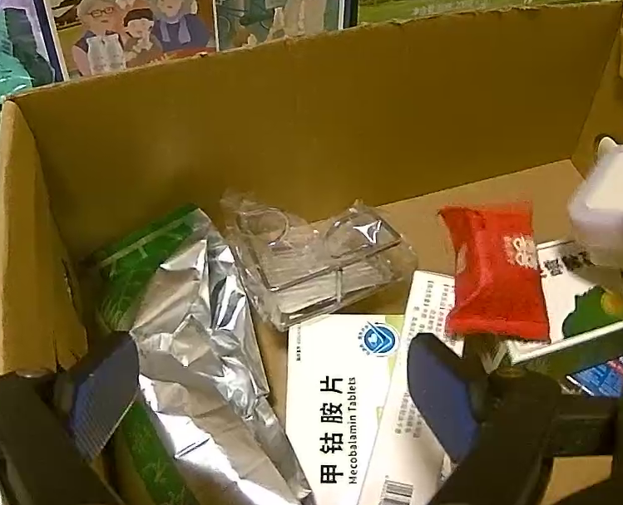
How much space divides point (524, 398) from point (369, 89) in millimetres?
225

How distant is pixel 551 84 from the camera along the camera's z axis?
333 mm

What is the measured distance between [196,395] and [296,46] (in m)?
0.156

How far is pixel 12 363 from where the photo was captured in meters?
0.165

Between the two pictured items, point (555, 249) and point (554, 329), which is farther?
point (555, 249)

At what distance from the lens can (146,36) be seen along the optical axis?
0.391 meters

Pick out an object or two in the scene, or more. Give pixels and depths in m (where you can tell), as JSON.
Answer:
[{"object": "red snack packet", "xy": [496, 277], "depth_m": 0.242}, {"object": "crumpled silver foil pouch", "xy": [205, 351], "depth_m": 0.271}, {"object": "white tablet box", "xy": [348, 409], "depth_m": 0.261}, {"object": "green-and-white carton", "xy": [604, 311], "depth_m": 0.253}, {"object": "clear plastic blister pack", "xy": [323, 252]}]

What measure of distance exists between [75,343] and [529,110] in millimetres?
278

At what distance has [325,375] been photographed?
27.1 cm

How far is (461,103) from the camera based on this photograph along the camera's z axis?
32.2 centimetres

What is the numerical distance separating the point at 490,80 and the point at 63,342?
0.248 m

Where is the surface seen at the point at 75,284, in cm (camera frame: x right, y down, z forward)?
(-12.2, 1.8, 30.5)

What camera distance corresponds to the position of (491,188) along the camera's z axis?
38.2 centimetres

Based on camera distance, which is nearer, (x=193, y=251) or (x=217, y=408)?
(x=217, y=408)

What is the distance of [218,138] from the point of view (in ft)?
0.940

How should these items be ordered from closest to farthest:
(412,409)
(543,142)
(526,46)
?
(412,409) → (526,46) → (543,142)

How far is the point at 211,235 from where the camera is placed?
0.962 ft

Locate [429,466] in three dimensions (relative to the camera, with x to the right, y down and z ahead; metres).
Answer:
(0.043, 0.077, 0.211)
